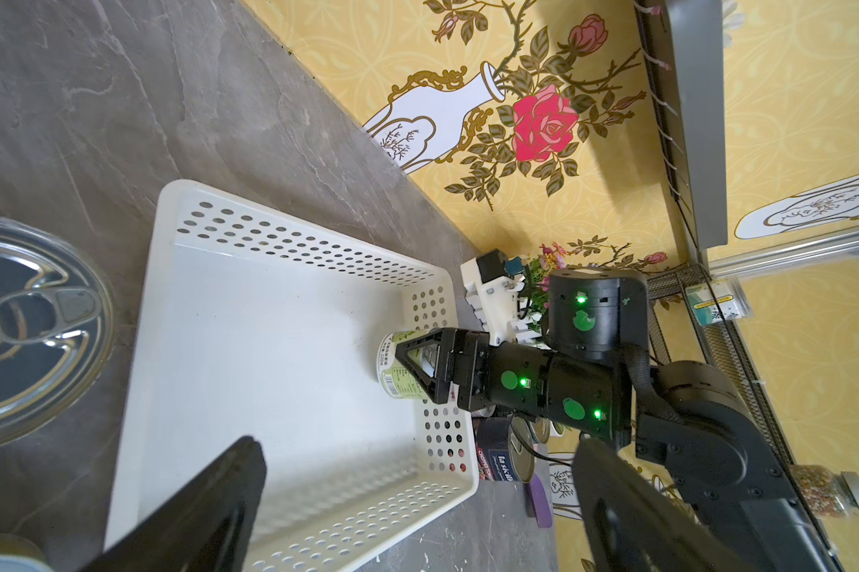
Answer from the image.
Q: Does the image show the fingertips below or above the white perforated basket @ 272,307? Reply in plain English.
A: The fingertips appear below the white perforated basket @ 272,307 in the image.
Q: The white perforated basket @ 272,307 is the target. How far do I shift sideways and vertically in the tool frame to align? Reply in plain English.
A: To line the gripper up with the white perforated basket @ 272,307 in its own frame, it should move 14.2 centimetres to the left and 9.1 centimetres down.
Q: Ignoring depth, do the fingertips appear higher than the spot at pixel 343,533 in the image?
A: Yes.
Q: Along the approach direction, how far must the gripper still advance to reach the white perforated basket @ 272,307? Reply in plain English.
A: The approach depth from the fingertips to the white perforated basket @ 272,307 is about 21.6 centimetres.
